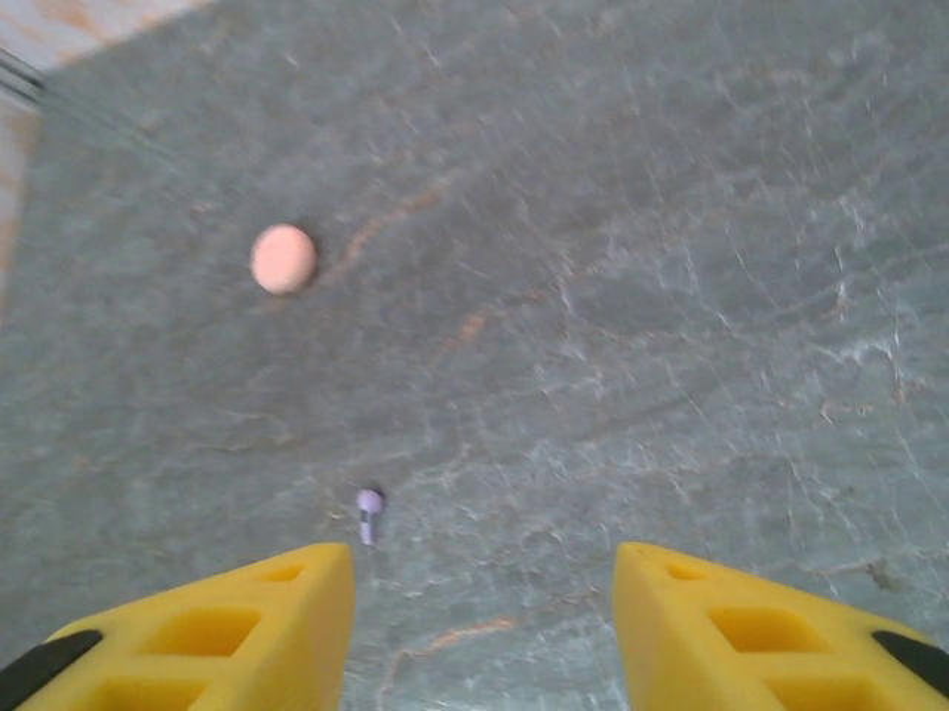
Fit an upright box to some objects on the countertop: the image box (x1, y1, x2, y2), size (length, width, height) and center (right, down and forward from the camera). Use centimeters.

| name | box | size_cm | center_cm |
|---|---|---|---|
| pink round object | [251, 225, 317, 295] | [4.7, 4.7, 2.0] | [-13.5, -6.8, 41.9] |

